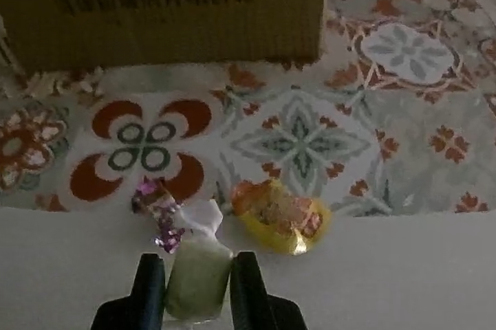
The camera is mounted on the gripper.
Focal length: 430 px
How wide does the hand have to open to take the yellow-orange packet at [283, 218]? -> 2.8 cm
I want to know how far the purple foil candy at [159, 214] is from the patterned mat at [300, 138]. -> 9.1 cm
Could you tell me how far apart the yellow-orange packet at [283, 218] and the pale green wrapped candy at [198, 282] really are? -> 7.9 cm
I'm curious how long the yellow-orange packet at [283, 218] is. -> 4.5 cm
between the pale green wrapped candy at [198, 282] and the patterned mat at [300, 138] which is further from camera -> the patterned mat
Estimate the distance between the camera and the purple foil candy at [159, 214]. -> 20.8 cm
